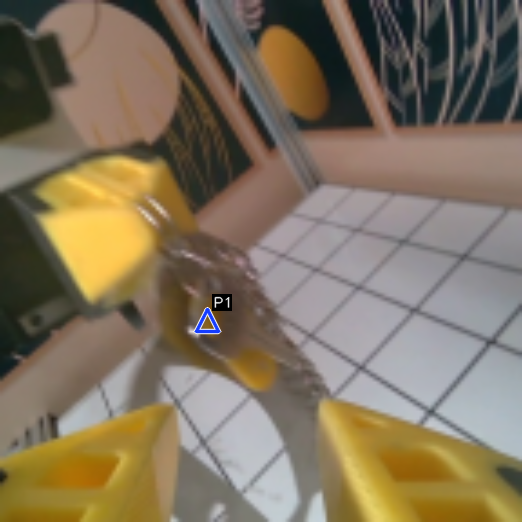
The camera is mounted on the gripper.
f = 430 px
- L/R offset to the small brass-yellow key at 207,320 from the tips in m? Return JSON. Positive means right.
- {"right_m": -0.012}
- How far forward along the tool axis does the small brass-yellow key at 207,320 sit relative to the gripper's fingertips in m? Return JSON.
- {"answer_m": 0.049}
